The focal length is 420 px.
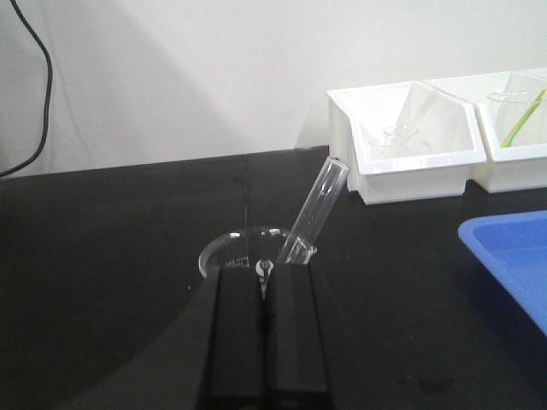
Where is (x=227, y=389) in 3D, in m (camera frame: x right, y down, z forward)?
(-0.006, 0.034, 0.072)

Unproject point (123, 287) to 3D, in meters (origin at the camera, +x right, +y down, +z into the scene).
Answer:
(-0.146, 0.103, 0.440)

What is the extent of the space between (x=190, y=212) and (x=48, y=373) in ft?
0.92

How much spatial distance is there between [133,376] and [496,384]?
1.013 feet

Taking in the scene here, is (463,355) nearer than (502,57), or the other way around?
(463,355)

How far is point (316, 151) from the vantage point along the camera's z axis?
772 mm

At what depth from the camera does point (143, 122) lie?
768 millimetres

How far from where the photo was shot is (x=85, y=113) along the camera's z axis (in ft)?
2.48

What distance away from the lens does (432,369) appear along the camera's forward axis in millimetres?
311

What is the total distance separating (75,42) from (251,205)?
1.379 feet

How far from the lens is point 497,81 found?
698 mm

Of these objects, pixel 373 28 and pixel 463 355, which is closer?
pixel 463 355

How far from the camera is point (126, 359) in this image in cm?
34.9

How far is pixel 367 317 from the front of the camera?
1.198ft

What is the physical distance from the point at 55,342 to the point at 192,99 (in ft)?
1.59

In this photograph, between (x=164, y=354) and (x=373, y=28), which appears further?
(x=373, y=28)

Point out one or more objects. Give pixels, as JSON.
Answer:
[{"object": "wide clear glass beaker", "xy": [224, 243]}, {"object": "slim clear glass test tube", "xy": [315, 209]}]

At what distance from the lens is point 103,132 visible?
77.3cm
